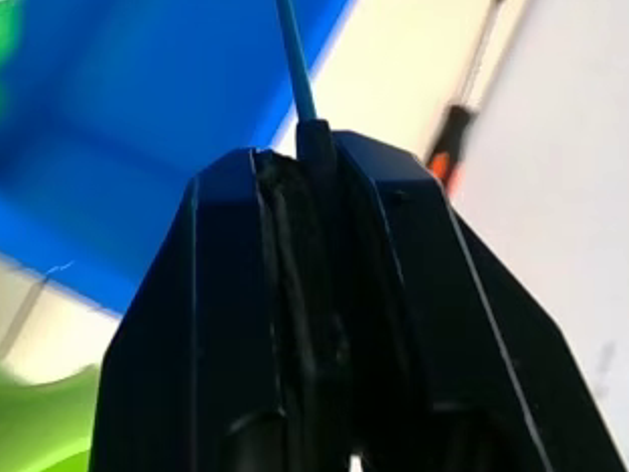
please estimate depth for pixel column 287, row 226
75 mm

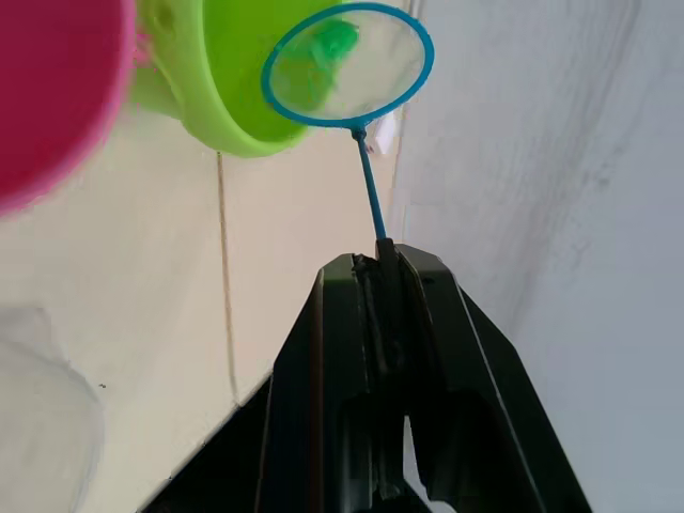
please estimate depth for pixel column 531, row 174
567 mm

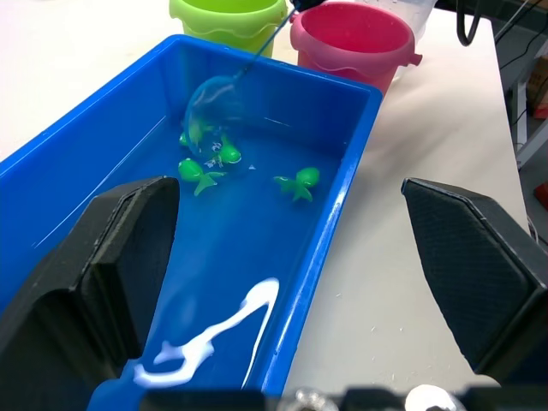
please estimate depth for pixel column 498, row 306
62 mm

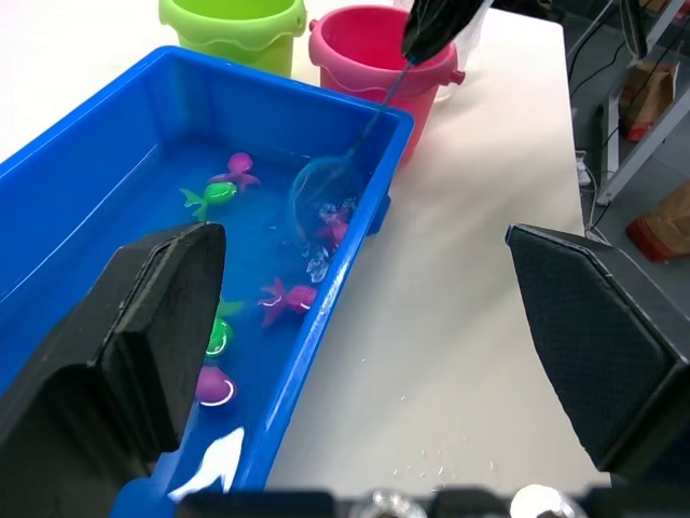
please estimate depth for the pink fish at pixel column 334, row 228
269 mm

